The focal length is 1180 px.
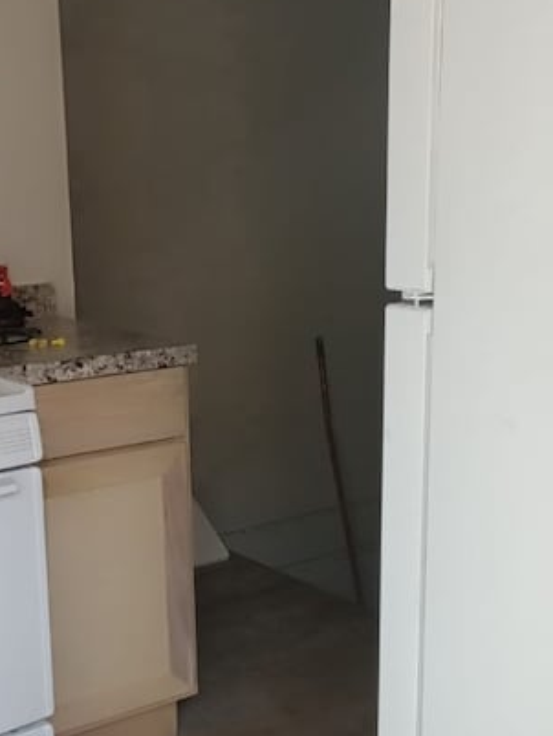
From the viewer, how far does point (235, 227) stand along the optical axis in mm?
3914

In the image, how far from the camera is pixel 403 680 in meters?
1.39

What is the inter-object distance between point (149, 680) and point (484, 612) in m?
1.34

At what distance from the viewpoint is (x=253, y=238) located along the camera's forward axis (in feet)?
13.0

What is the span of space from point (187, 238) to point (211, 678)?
150 cm

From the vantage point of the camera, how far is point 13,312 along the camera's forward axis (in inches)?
99.3

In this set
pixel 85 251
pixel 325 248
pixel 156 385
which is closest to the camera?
pixel 156 385

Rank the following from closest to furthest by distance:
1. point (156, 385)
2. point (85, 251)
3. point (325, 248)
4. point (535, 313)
point (535, 313)
point (156, 385)
point (85, 251)
point (325, 248)

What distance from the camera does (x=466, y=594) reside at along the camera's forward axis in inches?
51.3

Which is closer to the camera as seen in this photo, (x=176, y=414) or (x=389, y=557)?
(x=389, y=557)

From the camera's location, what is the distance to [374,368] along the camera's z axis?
4490 millimetres

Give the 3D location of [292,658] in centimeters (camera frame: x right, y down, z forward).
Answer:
(4, 75, 298)

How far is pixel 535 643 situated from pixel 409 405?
0.98 ft

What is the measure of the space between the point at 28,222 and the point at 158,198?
96 centimetres

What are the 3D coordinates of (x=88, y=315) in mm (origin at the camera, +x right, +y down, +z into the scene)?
(-572, -156, 3596)

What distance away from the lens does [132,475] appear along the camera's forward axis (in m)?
2.37

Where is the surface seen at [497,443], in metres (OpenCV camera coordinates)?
(0.23, 0.08, 1.25)

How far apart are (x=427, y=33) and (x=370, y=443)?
10.7 feet

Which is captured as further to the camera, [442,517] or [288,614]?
[288,614]

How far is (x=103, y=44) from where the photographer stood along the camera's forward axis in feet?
11.6

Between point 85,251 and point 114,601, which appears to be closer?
point 114,601

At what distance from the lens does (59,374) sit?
219 centimetres

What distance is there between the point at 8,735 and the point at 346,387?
254 centimetres
